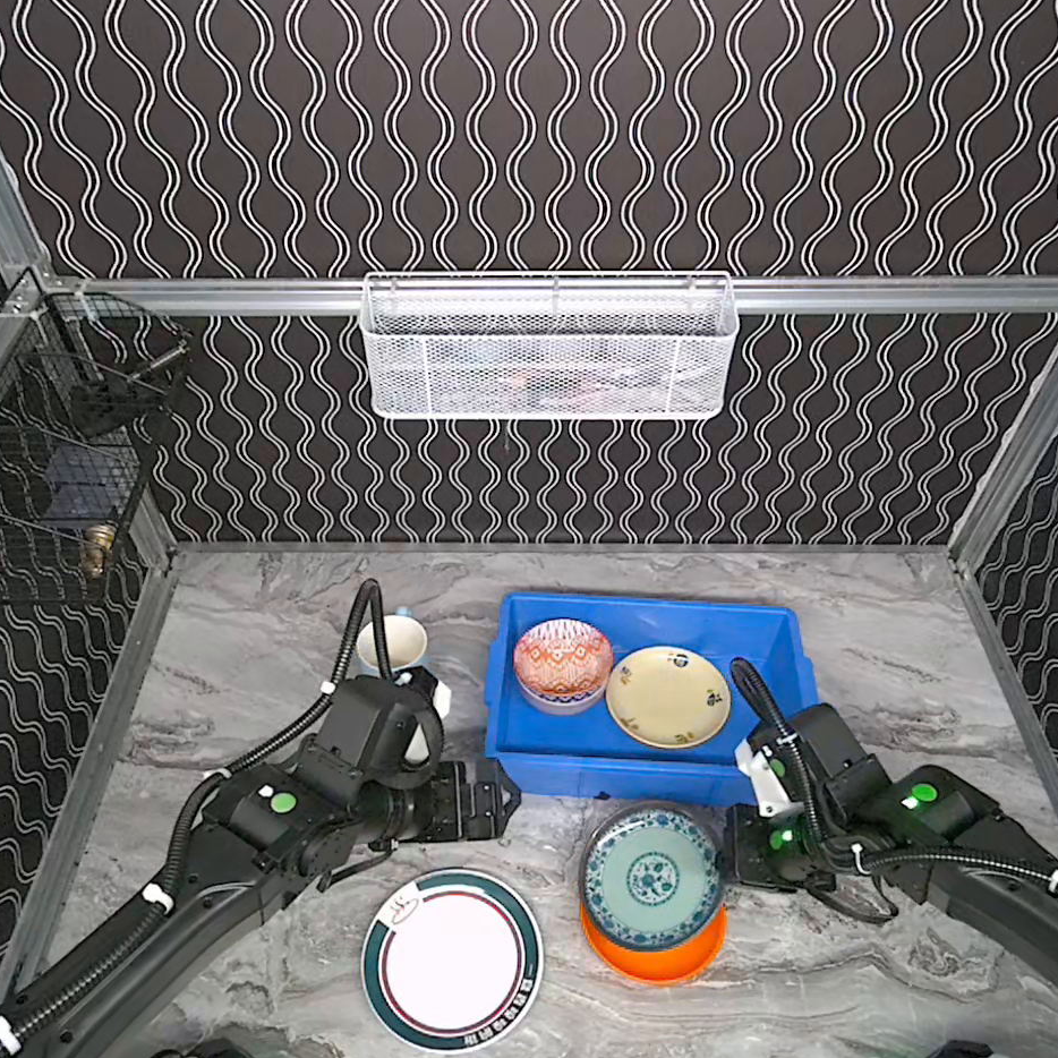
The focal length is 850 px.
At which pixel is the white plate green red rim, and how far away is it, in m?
(452, 958), 0.850 m
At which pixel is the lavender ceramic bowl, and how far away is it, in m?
(548, 705), 0.978 m
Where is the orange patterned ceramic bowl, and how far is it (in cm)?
(557, 659), 104.6 cm
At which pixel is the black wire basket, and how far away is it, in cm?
(49, 476), 92.4 cm
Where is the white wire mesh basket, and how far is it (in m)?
(583, 334), 0.608 m
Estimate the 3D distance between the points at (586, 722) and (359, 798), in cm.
45.9
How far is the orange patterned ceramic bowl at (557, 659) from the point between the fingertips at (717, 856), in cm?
33.0
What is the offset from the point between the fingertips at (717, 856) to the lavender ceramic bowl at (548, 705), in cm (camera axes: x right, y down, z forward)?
-15.6, -13.2, 16.8
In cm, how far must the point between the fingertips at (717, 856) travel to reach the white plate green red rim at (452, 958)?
28.4
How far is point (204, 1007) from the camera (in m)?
0.837
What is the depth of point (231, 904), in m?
0.498
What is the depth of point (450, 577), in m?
1.197
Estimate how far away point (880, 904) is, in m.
0.899
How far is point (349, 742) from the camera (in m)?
0.588
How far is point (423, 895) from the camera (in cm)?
89.1
